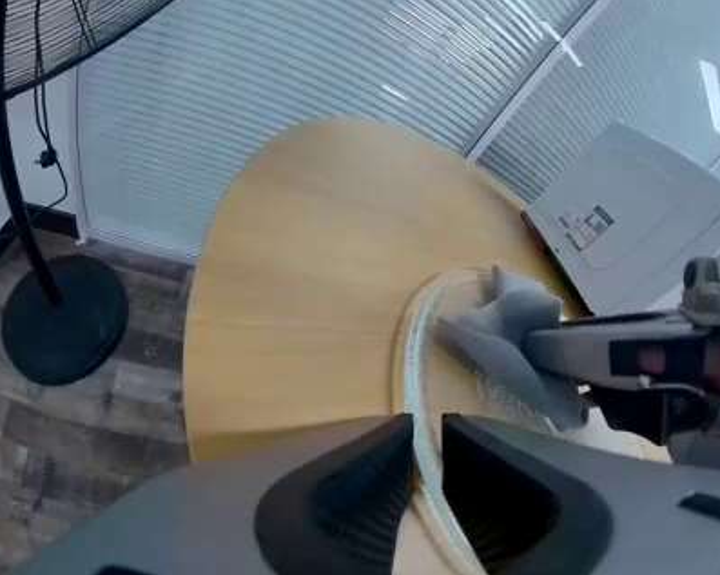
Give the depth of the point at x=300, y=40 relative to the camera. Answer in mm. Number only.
495

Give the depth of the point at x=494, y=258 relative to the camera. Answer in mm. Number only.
267

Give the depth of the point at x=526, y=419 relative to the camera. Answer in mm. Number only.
134

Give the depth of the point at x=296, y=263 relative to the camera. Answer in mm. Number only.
143

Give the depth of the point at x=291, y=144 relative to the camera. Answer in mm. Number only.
225

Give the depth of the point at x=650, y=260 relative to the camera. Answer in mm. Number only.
210

